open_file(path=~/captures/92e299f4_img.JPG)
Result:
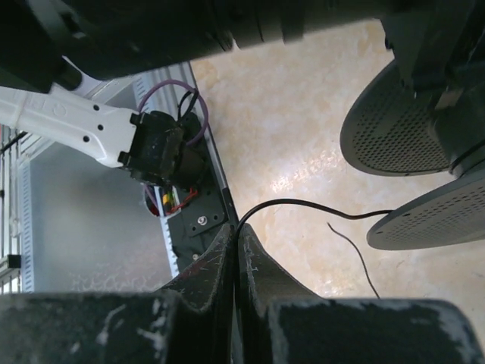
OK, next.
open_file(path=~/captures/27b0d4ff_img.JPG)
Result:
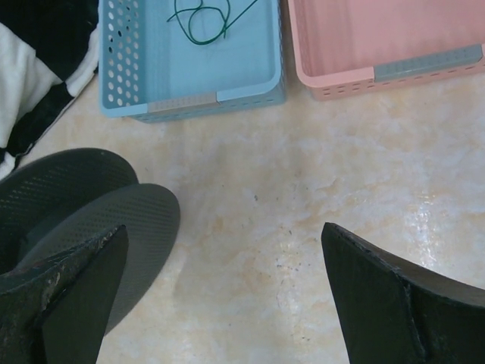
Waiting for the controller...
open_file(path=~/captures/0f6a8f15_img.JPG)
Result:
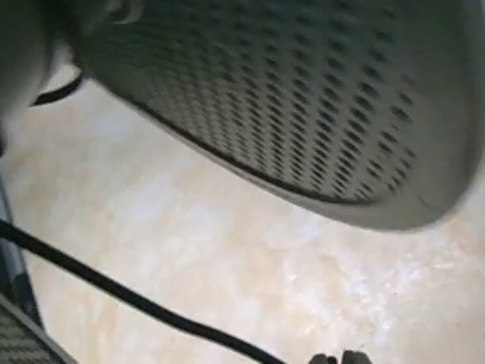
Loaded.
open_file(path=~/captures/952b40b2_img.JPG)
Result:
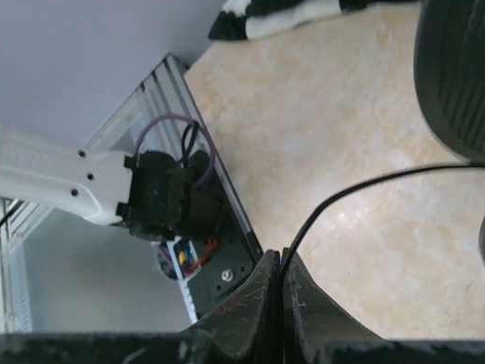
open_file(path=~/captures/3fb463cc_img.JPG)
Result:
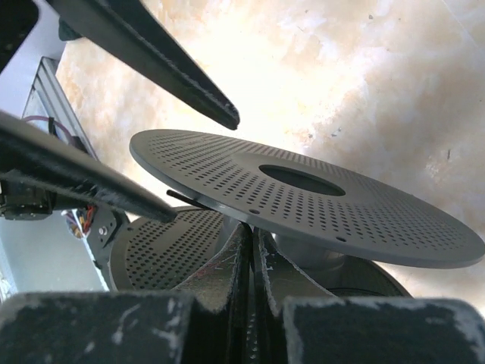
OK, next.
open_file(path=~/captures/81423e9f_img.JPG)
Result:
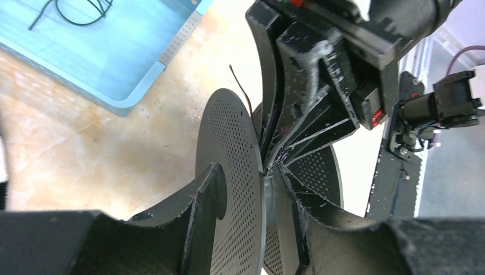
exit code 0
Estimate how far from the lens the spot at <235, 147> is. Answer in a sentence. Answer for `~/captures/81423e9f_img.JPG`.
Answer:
The spot at <235, 147> lies at roughly 19.7 cm from the camera.
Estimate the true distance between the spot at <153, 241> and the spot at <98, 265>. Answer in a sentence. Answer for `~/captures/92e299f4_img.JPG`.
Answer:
The real-world distance between the spot at <153, 241> and the spot at <98, 265> is approximately 12.8 cm.
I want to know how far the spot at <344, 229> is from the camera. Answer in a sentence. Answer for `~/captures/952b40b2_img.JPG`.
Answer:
The camera is separated from the spot at <344, 229> by 40.8 cm.
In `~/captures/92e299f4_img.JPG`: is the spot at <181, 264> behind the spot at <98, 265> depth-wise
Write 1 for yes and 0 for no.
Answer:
0
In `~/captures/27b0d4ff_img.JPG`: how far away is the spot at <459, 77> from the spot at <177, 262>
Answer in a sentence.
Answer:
The direct distance between the spot at <177, 262> and the spot at <459, 77> works out to 37.7 cm.
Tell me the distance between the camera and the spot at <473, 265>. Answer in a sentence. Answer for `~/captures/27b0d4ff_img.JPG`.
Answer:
Measured from the camera, the spot at <473, 265> is 32.2 cm away.
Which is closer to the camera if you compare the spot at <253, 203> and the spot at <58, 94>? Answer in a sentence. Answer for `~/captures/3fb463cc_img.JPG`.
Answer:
Of the spot at <253, 203> and the spot at <58, 94>, the camera is closer to the spot at <253, 203>.
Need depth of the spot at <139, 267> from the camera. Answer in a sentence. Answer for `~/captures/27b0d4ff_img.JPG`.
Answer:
As far as I can tell, the spot at <139, 267> is 32.0 cm from the camera.
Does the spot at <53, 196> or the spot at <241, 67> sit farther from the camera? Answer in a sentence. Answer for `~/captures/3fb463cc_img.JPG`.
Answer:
Measured from the camera, the farther of the spot at <53, 196> and the spot at <241, 67> is the spot at <53, 196>.
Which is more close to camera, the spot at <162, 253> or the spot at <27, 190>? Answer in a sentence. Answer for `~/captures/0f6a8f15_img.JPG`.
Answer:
Between the spot at <27, 190> and the spot at <162, 253>, the nearer to the camera turns out to be the spot at <162, 253>.
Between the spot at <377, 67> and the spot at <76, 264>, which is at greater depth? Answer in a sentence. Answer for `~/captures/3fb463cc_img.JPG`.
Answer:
In terms of distance to the camera, between the spot at <377, 67> and the spot at <76, 264> the larger belongs to the spot at <76, 264>.
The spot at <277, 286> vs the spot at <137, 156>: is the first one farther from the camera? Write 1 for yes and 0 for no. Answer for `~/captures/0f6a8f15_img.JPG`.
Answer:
0
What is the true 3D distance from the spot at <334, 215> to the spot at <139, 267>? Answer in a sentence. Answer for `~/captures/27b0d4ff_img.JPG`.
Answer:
The distance of the spot at <334, 215> from the spot at <139, 267> is about 21.4 cm.
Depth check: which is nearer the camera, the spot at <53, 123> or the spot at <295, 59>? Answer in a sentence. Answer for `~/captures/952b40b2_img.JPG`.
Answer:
Looking at the spot at <53, 123> and the spot at <295, 59>, what sits nearer the lens is the spot at <295, 59>.
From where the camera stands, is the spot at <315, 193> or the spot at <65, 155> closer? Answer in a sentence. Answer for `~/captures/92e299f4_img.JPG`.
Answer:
Looking at the spot at <315, 193> and the spot at <65, 155>, what sits nearer the lens is the spot at <315, 193>.
